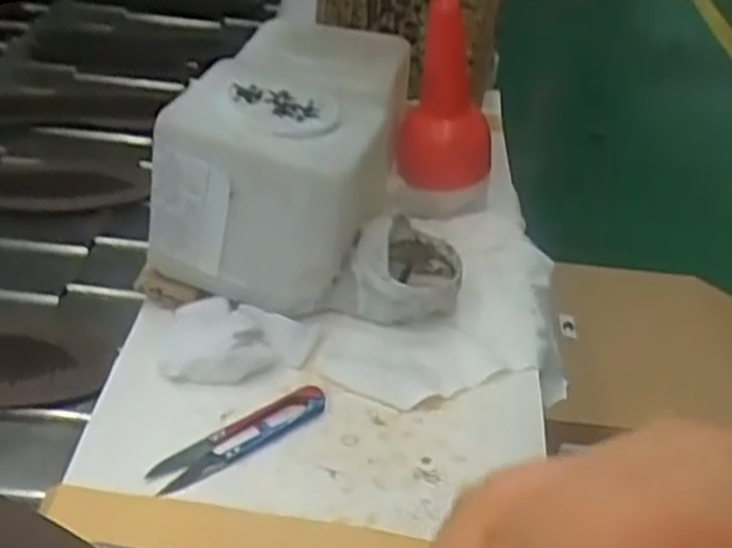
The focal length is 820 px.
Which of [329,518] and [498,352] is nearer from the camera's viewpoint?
[329,518]

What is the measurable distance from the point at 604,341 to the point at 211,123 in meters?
0.510

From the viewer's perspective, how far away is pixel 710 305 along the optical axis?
81.2 centimetres

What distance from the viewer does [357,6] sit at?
69.8 cm

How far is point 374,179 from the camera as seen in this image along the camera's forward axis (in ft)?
1.823

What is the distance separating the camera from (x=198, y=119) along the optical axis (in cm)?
46.0

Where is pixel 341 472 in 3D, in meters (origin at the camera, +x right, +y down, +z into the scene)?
(-0.013, 0.105, 0.430)

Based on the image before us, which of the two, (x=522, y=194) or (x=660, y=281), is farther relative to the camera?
(x=522, y=194)

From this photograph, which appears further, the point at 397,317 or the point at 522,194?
the point at 522,194

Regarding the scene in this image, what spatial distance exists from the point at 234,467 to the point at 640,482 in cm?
29.2

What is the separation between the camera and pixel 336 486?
16.65 inches

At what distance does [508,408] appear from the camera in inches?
19.44

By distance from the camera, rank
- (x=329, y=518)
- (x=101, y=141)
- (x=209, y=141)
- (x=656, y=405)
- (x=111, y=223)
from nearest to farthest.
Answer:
(x=329, y=518) → (x=209, y=141) → (x=111, y=223) → (x=101, y=141) → (x=656, y=405)

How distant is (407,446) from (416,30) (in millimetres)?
383

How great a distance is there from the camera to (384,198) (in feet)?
1.958

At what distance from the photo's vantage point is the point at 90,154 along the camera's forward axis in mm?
730

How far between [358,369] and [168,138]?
0.559ft

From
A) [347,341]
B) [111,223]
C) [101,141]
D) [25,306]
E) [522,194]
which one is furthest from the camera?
[522,194]

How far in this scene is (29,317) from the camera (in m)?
0.594

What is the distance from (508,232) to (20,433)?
1.180ft

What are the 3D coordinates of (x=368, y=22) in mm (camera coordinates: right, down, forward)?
(2, -211, 708)

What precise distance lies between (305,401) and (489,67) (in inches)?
14.98

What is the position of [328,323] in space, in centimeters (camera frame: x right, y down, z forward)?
(-2.3, 3.1, 51.7)
